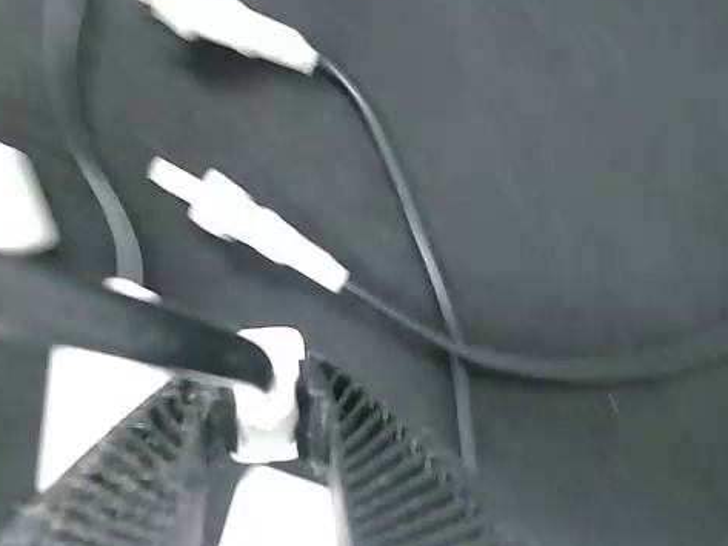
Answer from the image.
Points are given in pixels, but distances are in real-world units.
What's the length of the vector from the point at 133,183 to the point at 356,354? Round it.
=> 3 inches.
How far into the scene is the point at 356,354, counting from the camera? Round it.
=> 8 inches.
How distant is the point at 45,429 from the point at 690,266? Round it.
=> 7 inches.
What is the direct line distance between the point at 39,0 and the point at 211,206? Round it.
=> 3 inches.
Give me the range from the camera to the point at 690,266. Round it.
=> 8 inches.
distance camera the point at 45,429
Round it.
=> 7 inches.
